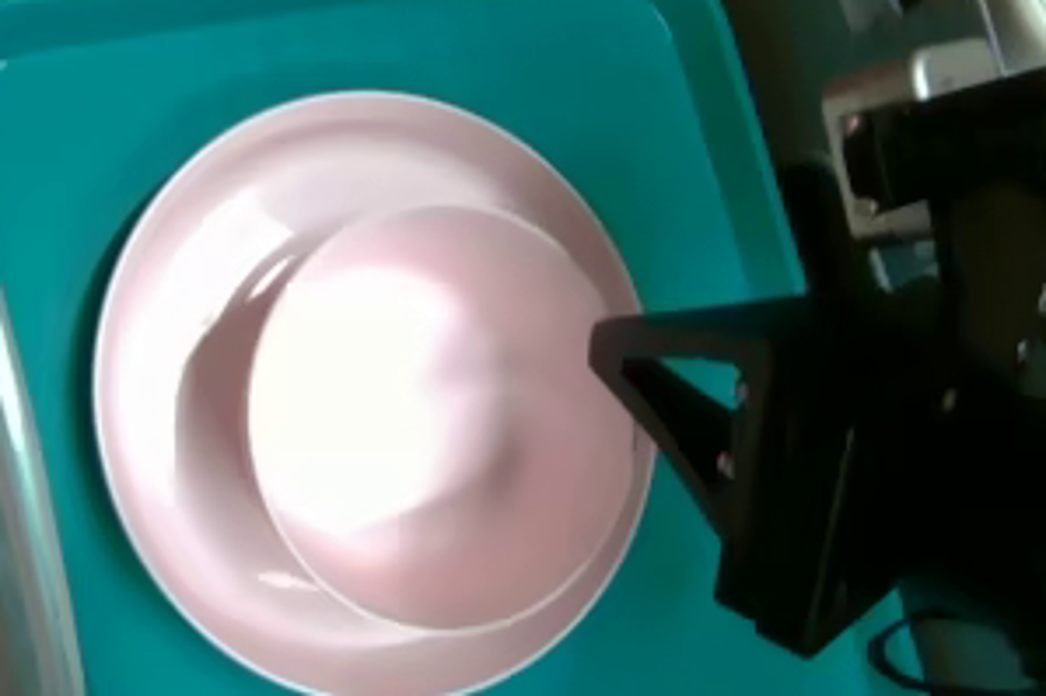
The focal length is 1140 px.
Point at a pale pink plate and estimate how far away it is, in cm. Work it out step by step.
Pixel: (442, 428)
Opposite edges: (393, 213), (481, 627)
Apparent span = sqrt((481 - 393)**2 + (627 - 213)**2) = 423 px
Physical span ~ 12.9 cm
Depth = focal length * physical span / apparent span = 1140 * 12.9 / 423 = 34.8 cm
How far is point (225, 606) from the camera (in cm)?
32.7
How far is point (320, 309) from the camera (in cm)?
35.6
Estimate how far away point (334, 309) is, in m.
0.358
